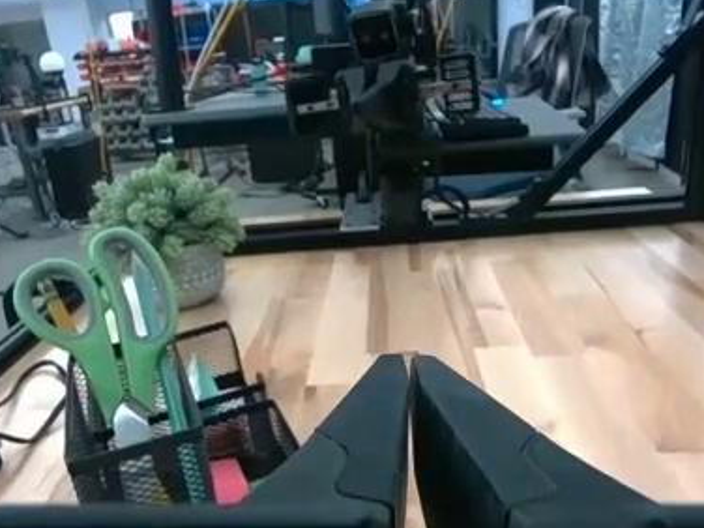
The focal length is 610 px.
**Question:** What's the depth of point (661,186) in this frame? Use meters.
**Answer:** about 0.770 m

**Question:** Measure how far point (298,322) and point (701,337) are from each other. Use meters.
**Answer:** about 0.343 m

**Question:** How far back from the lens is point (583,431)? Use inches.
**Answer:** about 15.3 in

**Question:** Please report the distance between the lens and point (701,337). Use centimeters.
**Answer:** about 48.5 cm

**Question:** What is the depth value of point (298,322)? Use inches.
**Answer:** about 22.6 in

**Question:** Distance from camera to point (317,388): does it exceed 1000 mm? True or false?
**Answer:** false

